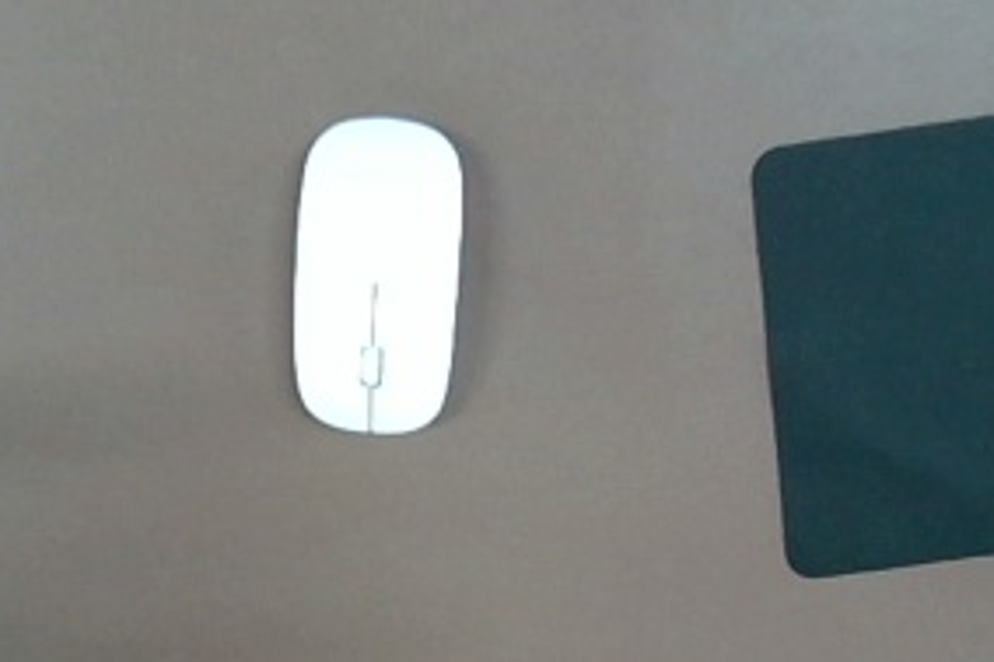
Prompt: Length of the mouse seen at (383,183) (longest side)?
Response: 4.4 inches

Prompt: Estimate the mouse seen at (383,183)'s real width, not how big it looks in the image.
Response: 2.3 inches

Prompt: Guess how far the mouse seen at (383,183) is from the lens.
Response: 18.9 inches

